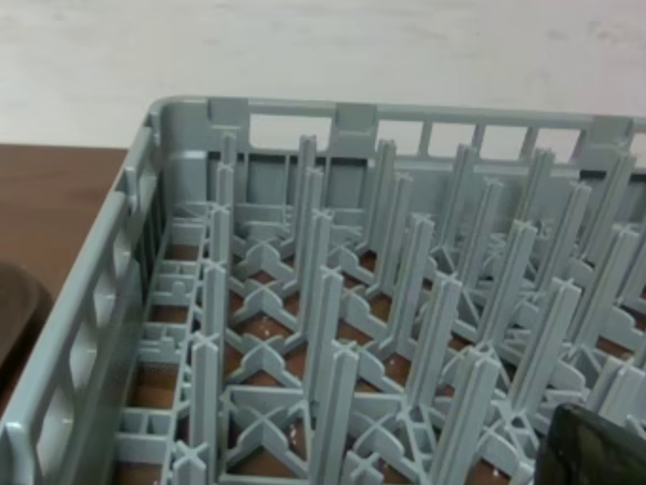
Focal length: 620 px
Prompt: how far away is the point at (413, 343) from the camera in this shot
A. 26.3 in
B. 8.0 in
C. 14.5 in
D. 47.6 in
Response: C. 14.5 in

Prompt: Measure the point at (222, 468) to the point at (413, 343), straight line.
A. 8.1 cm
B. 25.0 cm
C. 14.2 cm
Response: C. 14.2 cm

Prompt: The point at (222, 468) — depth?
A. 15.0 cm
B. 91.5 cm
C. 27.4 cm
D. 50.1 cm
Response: C. 27.4 cm

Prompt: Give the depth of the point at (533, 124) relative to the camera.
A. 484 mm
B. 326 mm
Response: A. 484 mm

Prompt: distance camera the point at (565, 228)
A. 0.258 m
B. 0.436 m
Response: B. 0.436 m

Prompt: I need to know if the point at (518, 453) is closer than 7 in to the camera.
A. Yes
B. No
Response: B. No

